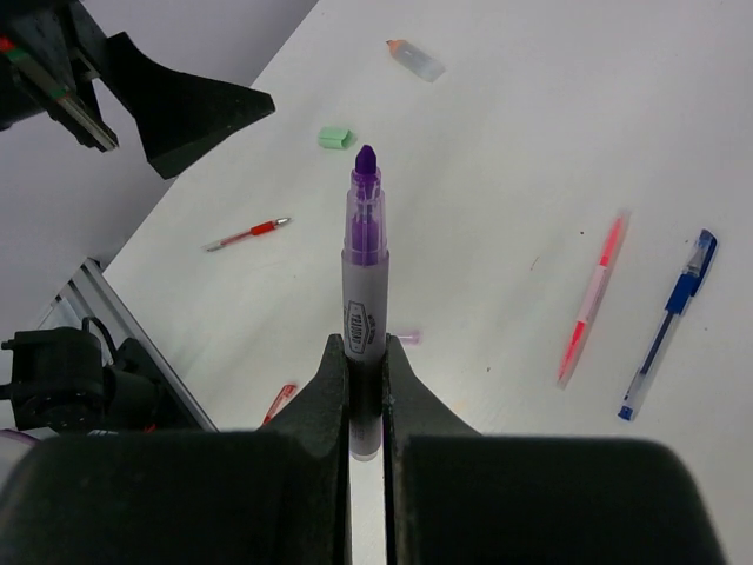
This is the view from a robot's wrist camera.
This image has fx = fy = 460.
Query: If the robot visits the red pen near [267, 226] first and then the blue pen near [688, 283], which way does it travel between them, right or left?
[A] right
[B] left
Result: A
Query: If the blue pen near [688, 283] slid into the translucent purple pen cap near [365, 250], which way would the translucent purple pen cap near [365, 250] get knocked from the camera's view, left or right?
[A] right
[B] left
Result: B
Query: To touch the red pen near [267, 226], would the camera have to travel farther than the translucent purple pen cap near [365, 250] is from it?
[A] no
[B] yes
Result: B
